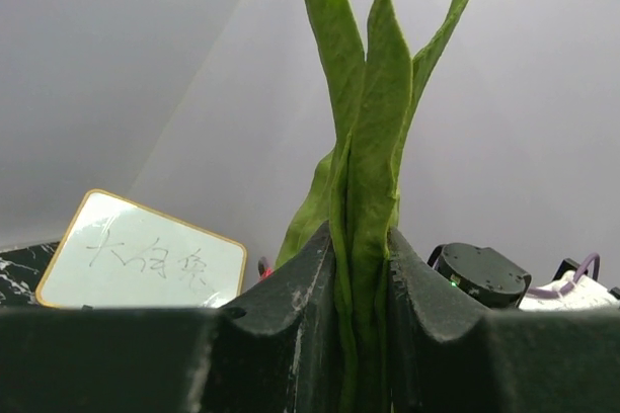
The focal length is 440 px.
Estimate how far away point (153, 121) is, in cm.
88.9
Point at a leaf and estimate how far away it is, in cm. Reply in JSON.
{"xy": [386, 99], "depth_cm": 10.9}
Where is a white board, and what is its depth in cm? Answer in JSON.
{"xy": [135, 258], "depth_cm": 71.5}
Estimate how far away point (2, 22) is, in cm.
53.2
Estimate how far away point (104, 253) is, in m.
0.686
